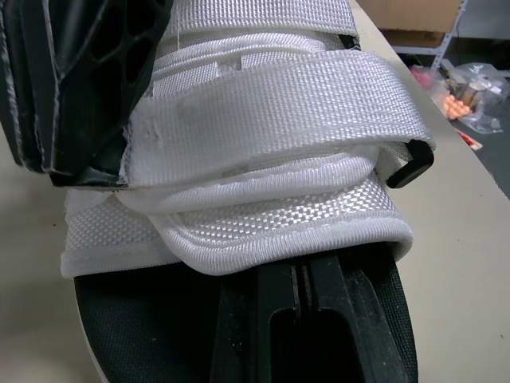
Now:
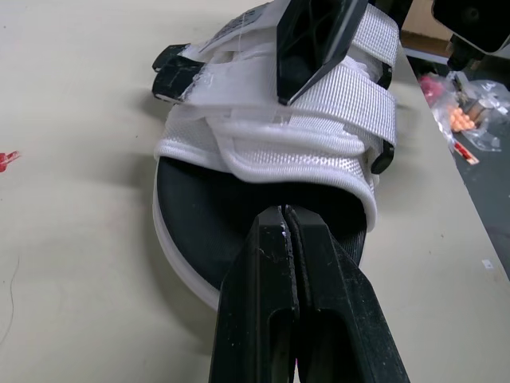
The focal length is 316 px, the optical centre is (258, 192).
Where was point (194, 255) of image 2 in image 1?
out of view
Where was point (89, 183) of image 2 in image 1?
out of view
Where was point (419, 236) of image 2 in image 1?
[471, 297]
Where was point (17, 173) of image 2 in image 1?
out of view
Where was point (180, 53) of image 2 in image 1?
hidden
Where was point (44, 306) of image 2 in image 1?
out of view
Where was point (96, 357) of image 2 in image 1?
out of view
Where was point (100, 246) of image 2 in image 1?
out of view
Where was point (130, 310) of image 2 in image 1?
out of view
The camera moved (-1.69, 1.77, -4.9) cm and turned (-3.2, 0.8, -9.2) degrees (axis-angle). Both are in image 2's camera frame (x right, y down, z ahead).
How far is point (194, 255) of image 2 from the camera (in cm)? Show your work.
In image 1: out of view, so can't triangulate
Depth ≈ 11.2 cm
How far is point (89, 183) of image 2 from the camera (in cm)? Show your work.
In image 1: out of view, so can't triangulate
Depth ≈ 15.1 cm
